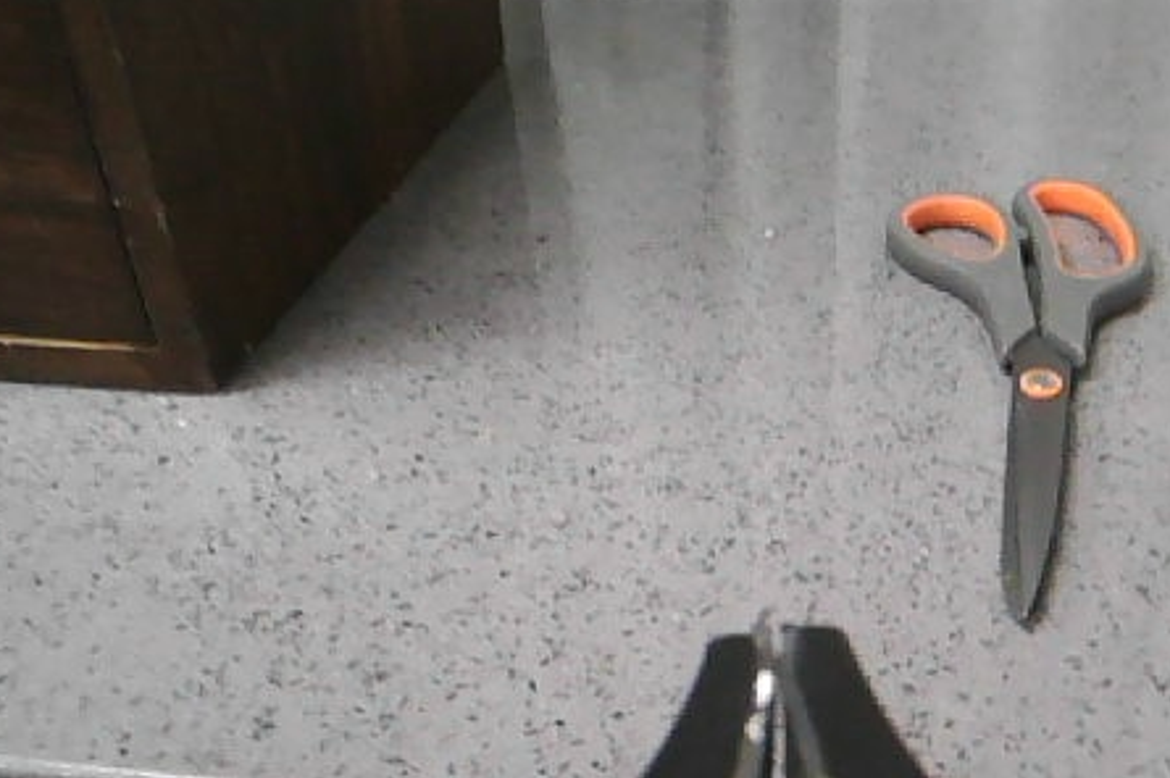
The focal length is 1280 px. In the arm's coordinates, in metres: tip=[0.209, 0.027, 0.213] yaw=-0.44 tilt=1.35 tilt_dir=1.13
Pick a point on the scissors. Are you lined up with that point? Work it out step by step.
Scissors: pixel (1031, 329)
Where the gripper would land if it went straight down: below the picture
Offset right in the picture ≈ 0.072 m
Offset up in the picture ≈ 0.223 m
Picture right, in the arm's axes = (cos(yaw), sin(yaw)) = (cos(-0.44), sin(-0.44)) = (0.905, -0.426)
Picture up, in the arm's axes = (-sin(yaw), cos(yaw)) = (0.426, 0.905)
Move = offset right · picture right + offset up · picture up = 0.072 · (0.905, -0.426) + 0.223 · (0.426, 0.905) = (0.160, 0.171) m
Goal = tip + move = (0.209, 0.027) + (0.160, 0.171) = (0.369, 0.198) m
Length of the move = √(0.160² + 0.171²) = 0.234 m
Lined up (within 0.02 m)? 0.234 ≥ 0.02, so no
